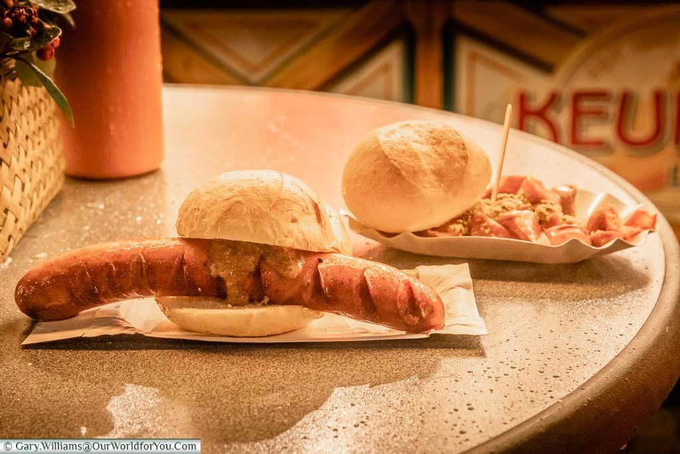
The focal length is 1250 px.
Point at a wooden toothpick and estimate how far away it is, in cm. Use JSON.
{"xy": [502, 151], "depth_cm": 73.1}
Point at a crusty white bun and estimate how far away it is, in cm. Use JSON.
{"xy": [260, 225], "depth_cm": 59.7}
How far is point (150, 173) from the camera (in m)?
0.857
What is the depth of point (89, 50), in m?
0.786
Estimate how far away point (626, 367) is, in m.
0.574
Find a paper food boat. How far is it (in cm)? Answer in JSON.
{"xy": [512, 244], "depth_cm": 67.6}
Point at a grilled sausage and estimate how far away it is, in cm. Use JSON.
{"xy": [198, 279], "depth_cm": 59.9}
